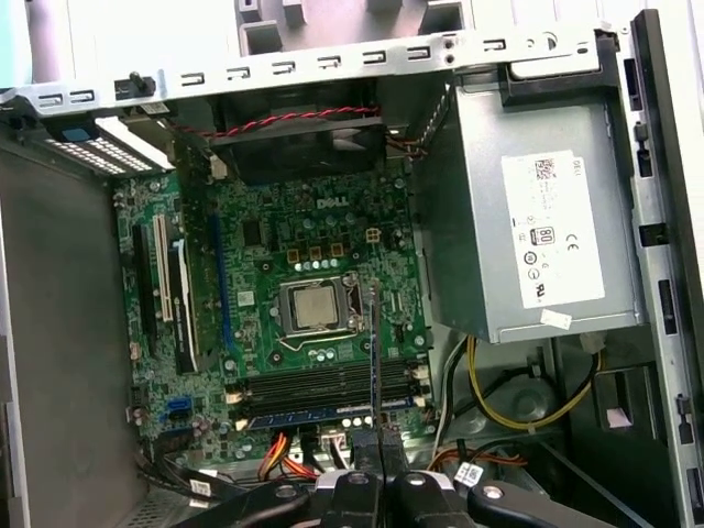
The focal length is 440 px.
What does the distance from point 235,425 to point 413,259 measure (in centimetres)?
19.2

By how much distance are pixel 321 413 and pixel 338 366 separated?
38 mm

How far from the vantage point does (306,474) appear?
306mm

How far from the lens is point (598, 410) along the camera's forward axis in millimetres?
221

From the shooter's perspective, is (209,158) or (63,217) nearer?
(63,217)

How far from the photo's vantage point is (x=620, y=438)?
0.873 feet

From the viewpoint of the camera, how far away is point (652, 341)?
0.222 m

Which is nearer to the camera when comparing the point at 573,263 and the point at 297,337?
the point at 573,263

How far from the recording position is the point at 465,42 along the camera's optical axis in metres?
0.212

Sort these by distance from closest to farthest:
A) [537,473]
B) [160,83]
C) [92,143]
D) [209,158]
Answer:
[160,83], [92,143], [537,473], [209,158]

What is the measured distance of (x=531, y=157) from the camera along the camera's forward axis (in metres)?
0.224

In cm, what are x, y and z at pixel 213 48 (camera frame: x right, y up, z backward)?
(-11.8, 19.1, -37.7)

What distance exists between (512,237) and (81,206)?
302 mm

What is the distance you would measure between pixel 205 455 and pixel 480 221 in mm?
284

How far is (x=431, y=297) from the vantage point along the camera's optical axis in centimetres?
36.8

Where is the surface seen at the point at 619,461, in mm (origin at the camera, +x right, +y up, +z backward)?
(169, -121, -270)

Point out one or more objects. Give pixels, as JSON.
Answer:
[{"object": "stick", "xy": [375, 352]}]

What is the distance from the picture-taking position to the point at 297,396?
352 millimetres
